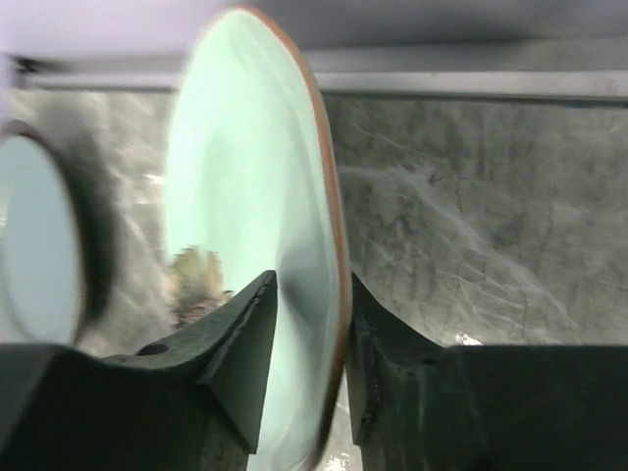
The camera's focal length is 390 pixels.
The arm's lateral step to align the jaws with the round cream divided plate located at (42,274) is 10.5 inches left.
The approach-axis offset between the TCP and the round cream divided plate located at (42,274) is 4.9 inches.
